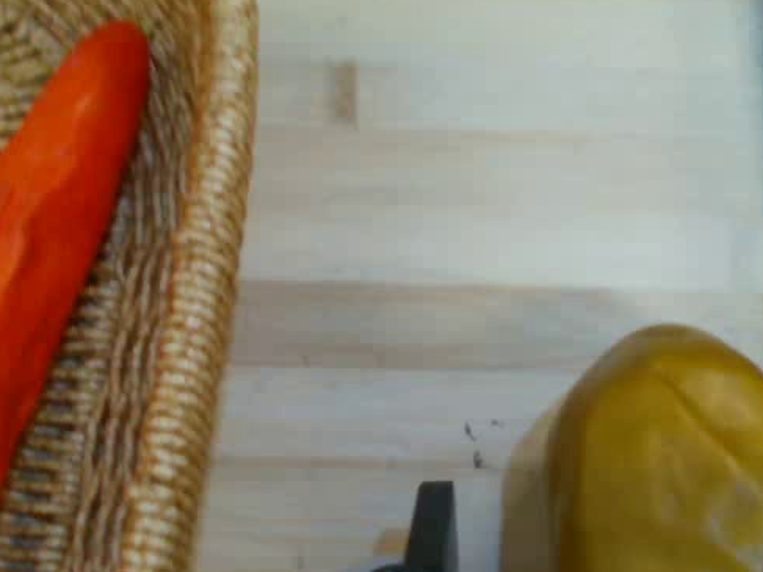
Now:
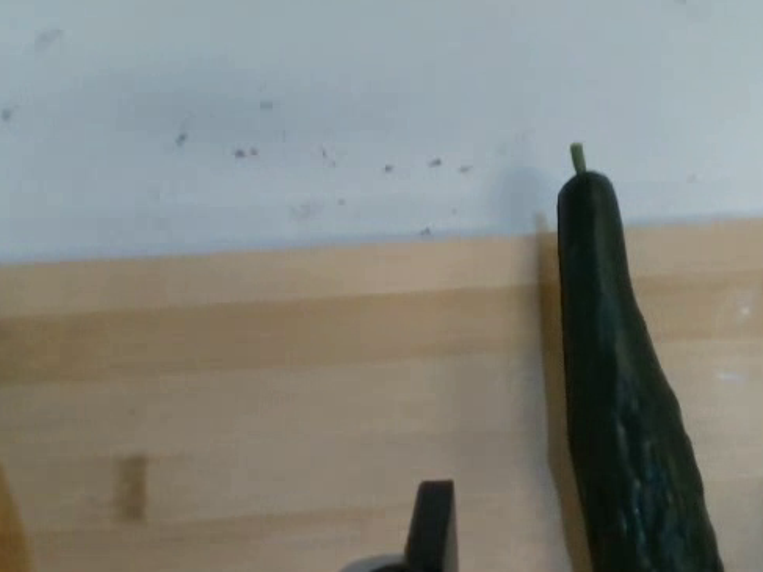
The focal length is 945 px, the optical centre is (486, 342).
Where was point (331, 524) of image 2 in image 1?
[543, 145]
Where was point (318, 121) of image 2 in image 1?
out of view
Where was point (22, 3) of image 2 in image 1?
out of view
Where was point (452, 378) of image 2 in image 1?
[671, 23]
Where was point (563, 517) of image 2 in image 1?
out of view
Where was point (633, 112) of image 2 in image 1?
out of view
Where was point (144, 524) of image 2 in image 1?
[355, 125]
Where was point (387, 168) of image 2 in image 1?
out of view
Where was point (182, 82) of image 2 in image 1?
out of view
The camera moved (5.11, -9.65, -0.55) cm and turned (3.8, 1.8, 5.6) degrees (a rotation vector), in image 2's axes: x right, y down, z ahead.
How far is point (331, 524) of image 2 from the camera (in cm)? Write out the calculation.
Match in image 1: (543, 145)
Lens distortion: small
With the camera's turn undone = (543, 145) rotated by (-3.8, -1.8, -5.6) degrees = (497, 207)
Parallax in y = 207 - 524 = -317 px
Pixels from centre = 207 - 342 = -135 px
Depth = (focal length * move down - pixels from centre * move ahead) / parallax = (945 * (-9.65) - (-135) * (-0.55)) / (-317) = (-9119.25 - 74.25) / (-317) = -9193.5 / (-317) = 29.0 cm
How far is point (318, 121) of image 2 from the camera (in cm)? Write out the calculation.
Match in image 1: out of view, so can't triangulate
Estimated depth ≈ 37.2 cm
